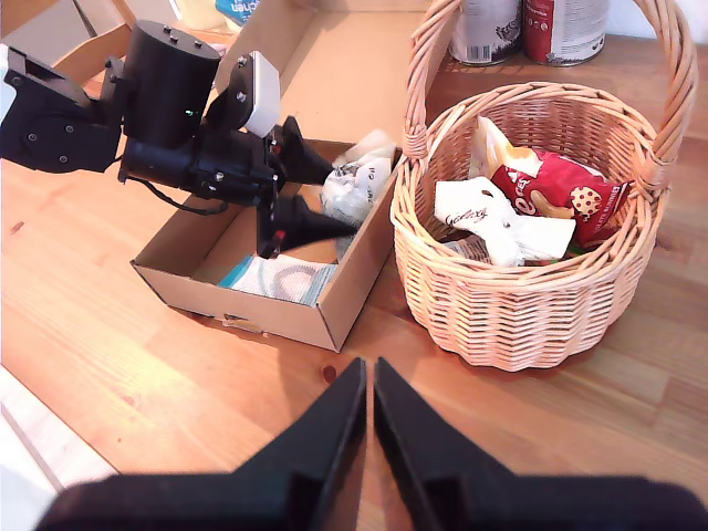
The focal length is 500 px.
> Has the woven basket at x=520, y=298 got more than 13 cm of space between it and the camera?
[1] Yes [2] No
1
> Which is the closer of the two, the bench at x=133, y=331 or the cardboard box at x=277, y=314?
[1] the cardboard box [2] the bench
1
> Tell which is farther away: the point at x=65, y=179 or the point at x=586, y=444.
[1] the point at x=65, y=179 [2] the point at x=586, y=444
1
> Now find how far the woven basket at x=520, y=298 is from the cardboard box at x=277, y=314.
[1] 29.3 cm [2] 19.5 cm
2
